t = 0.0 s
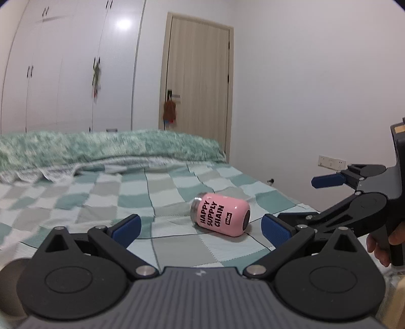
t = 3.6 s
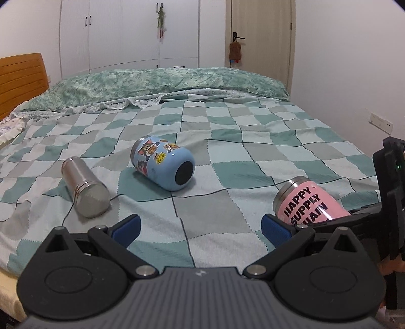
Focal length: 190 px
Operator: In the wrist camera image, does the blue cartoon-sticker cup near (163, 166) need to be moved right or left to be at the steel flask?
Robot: left
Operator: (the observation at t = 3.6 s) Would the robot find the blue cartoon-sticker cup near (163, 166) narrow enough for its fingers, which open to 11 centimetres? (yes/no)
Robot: yes
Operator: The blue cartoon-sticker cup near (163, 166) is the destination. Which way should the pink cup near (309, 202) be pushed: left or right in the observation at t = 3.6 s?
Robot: left
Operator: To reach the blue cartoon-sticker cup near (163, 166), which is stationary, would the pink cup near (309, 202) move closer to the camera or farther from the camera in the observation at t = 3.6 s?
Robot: farther
